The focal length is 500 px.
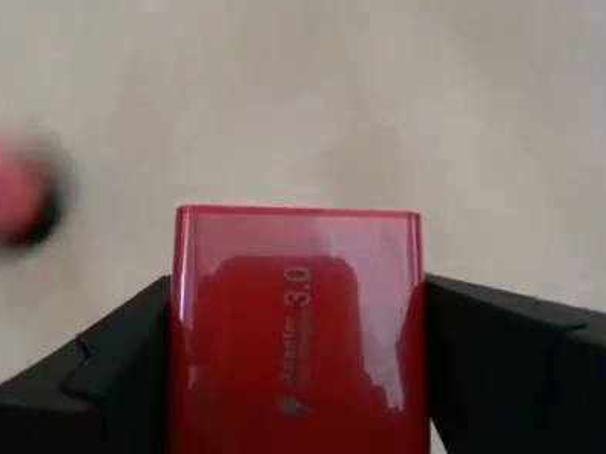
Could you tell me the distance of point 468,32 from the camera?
220mm

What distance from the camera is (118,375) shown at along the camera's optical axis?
63 millimetres

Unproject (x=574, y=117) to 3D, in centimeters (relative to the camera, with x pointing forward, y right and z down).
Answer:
(21.7, 11.1, -4.5)

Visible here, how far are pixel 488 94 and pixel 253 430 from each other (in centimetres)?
18.2

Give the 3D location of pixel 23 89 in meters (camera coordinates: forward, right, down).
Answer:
(0.191, -0.114, -0.056)

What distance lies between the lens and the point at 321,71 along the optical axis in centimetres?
20.8

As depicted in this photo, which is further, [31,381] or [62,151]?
[62,151]

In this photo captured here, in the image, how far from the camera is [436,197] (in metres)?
0.20

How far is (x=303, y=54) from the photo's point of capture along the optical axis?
0.684 feet

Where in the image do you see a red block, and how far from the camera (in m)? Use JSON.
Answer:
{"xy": [296, 341], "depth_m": 0.082}

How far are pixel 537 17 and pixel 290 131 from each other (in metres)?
0.12

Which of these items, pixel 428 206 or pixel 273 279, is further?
pixel 428 206

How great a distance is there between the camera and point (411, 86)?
0.21m

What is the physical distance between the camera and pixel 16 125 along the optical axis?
18.8cm

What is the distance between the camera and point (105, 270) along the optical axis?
18.1 centimetres

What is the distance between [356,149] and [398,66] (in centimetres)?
4.1

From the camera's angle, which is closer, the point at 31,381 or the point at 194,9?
the point at 31,381

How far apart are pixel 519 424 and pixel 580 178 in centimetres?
17.2
